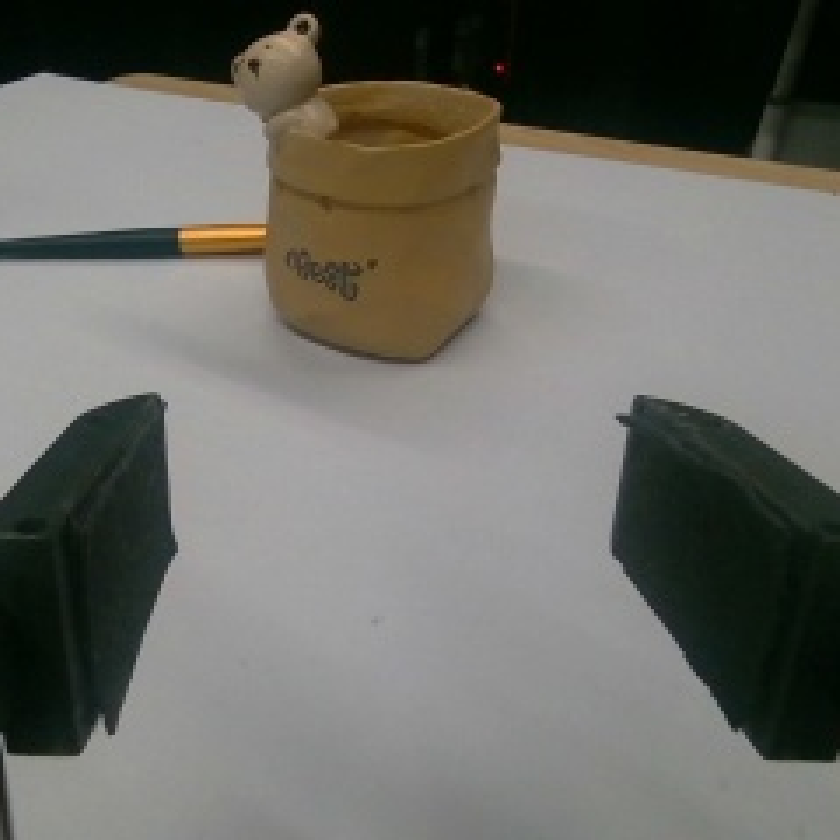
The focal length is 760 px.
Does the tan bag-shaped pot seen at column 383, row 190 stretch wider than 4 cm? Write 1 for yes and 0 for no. 1
